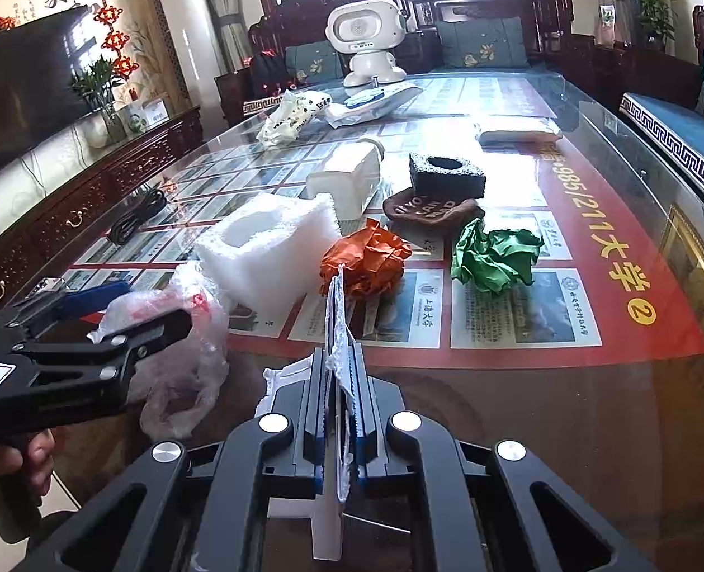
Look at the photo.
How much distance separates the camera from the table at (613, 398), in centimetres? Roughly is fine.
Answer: 14
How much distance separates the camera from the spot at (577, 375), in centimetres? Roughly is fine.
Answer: 16
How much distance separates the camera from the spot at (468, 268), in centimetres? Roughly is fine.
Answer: 20
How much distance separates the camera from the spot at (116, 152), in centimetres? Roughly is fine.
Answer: 136
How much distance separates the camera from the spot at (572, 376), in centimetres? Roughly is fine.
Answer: 16
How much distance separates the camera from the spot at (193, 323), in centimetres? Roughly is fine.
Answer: 18
